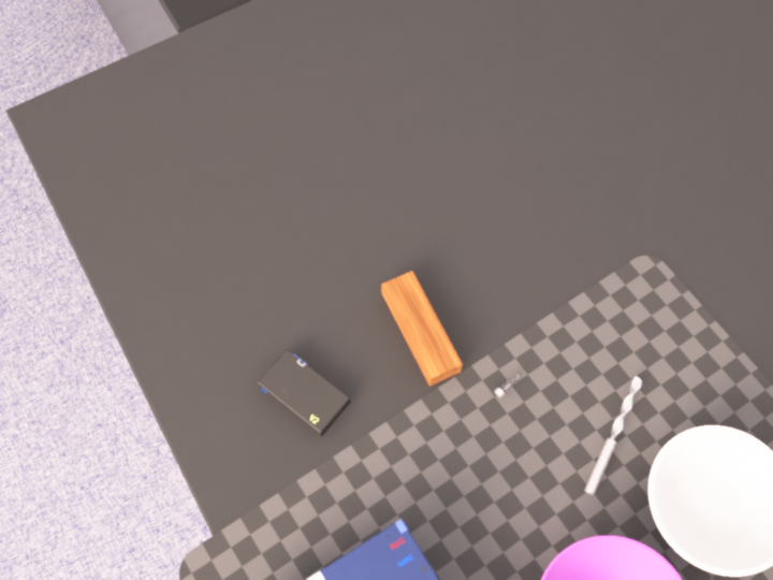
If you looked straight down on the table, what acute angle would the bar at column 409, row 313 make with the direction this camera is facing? approx. 25°
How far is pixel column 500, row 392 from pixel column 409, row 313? approx. 7.8 cm
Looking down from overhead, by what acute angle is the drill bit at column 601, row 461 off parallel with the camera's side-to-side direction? approx. 62°
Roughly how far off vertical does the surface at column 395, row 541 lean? approx. 90°
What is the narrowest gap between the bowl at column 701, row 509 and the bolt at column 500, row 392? approx. 9.7 cm
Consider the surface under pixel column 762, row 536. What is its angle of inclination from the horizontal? approx. 52°
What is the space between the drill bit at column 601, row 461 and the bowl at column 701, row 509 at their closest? approx. 3.0 cm
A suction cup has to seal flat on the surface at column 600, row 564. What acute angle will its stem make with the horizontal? approx. 38°
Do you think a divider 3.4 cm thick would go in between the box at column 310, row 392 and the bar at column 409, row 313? yes
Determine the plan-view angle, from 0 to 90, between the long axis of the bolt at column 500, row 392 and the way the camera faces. approx. 48°
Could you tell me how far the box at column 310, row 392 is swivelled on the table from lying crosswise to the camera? approx. 39°
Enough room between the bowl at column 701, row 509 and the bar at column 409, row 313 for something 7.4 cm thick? yes
